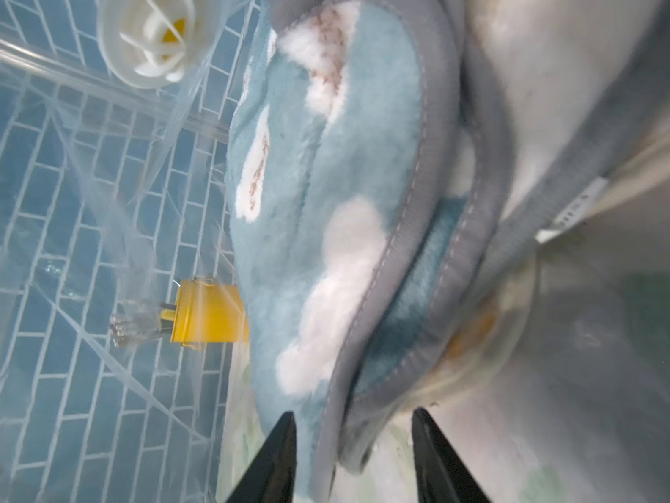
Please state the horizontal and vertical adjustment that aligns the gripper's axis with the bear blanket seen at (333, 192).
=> Left: 0.00 m; up: 0.06 m.
